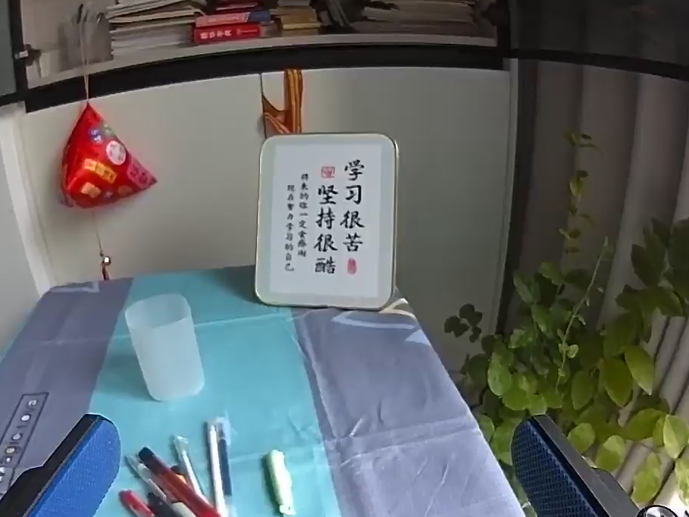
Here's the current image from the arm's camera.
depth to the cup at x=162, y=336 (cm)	44.0
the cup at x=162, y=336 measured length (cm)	11.3
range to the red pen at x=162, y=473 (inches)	14.4
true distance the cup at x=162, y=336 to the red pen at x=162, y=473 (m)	0.135
